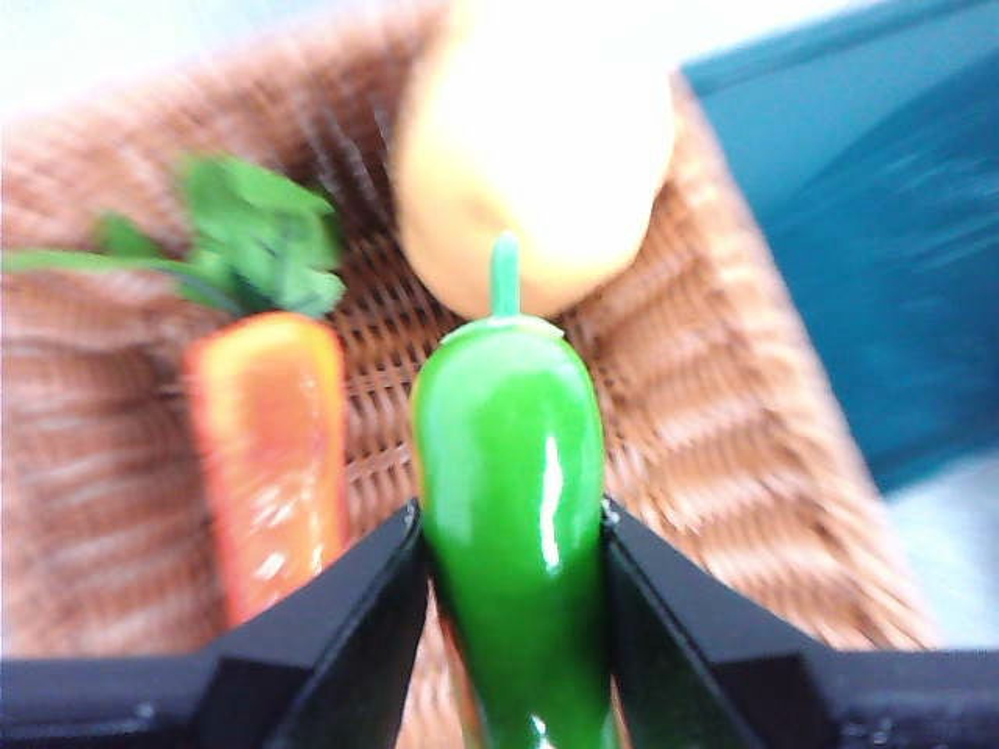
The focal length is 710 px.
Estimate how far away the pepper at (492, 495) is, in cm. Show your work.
Actual size ≈ 2.7 cm
Edges: (422, 499), (603, 491)
Size in the image = √((603 − 422)² + (499 − 491)²) = 181 px
Depth = focal length × actual size ÷ size in the image = 710 × 2.7 ÷ 181 = 10.6 cm
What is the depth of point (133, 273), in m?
0.210
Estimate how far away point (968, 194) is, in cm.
25.3
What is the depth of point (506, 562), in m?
0.100
